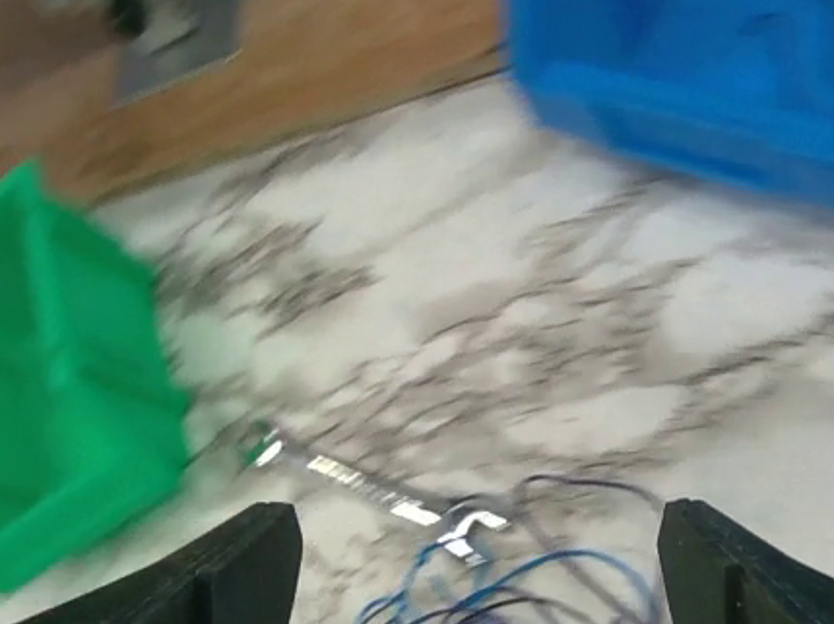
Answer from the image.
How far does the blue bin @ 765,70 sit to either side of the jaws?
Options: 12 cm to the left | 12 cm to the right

12 cm to the right

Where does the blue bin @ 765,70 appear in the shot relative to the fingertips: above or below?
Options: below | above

above

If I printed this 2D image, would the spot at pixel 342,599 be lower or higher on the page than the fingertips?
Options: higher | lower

lower

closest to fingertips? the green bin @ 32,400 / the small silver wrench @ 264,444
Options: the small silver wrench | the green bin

the small silver wrench

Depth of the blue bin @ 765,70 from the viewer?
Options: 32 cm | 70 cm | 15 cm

32 cm

